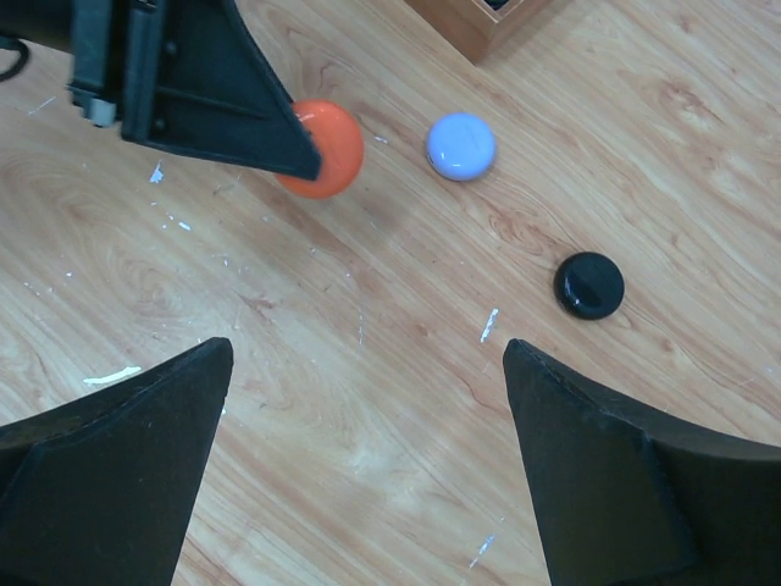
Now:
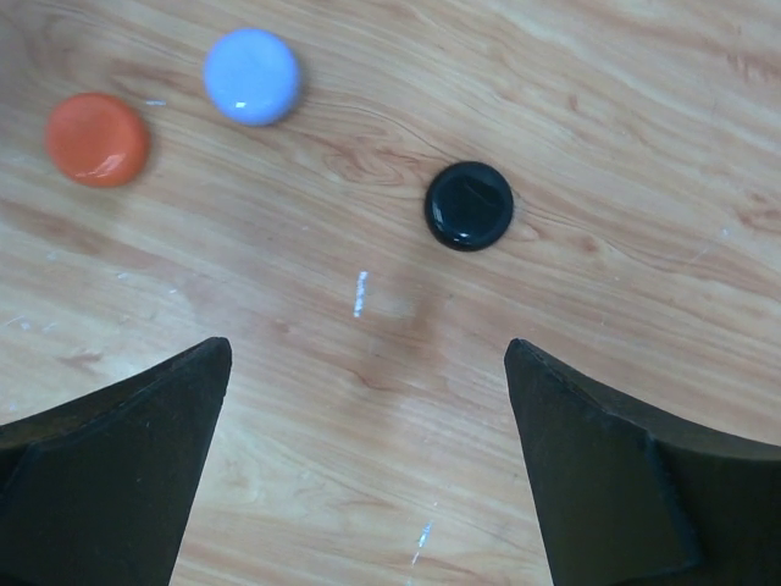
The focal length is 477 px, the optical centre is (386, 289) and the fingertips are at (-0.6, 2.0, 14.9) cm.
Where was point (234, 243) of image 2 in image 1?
[406, 256]
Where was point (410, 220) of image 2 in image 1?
[540, 283]
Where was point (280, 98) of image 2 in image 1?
[475, 167]
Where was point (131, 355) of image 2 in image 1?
[298, 313]
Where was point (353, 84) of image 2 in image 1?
[523, 175]
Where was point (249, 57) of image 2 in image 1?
[466, 133]
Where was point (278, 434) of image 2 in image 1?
[393, 415]
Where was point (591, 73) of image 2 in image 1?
[690, 224]
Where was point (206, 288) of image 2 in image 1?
[374, 281]
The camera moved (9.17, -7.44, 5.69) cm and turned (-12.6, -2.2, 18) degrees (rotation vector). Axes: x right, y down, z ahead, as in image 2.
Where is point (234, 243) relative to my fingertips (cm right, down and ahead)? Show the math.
Same point in image 1: (406, 256)
Lens distortion: small
Corrected for the turn = (406, 256) rotated by (12.6, 2.2, -18) degrees = (397, 141)
Disparity in x = 397 − 234 = 163 px
Pixels from centre = 397 − 386 = 11 px
Depth = (focal length × move right − pixels from centre × move ahead) / disparity = (477 × 9.17 − 11 × 5.69) / 163 = (4374.09 − 62.59) / 163 = 4311.5 / 163 = 26.5 cm
Right of the camera = (x − centre x) × depth / focal length = (234 − 386) × 26.5 / 477 = -8.4 cm
Down from the camera = (y − centre y) × depth / focal length = (243 − 289) × 26.5 / 477 = -2.6 cm
Offset = (right, down, depth) − fingertips = (-8.4, -2.6, 26.5) − (-0.6, 2.0, 14.9) = (-7.8, -4.6, 11.6) cm
Between the fingers? no
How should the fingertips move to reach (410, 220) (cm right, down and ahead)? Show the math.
Same point in image 1: (540, 283)
Lens distortion: small
Corrected for the turn = (540, 283) rotated by (12.6, 2.2, -18) degrees = (540, 123)
Disparity in x = 540 − 410 = 130 px
Pixels from centre = 540 − 386 = 154 px
Depth = (focal length × move right − pixels from centre × move ahead) / disparity = (477 × 9.17 − 154 × 5.69) / 130 = (4374.09 − 876.26) / 130 = 3497.83 / 130 = 26.9 cm
Right of the camera = (x − centre x) × depth / focal length = (410 − 386) × 26.9 / 477 = 1.4 cm
Down from the camera = (y − centre y) × depth / focal length = (220 − 289) × 26.9 / 477 = -3.9 cm
Offset = (right, down, depth) − fingertips = (1.4, -3.9, 26.9) − (-0.6, 2.0, 14.9) = (2.0, -5.9, 12.0) cm
Between the fingers? no
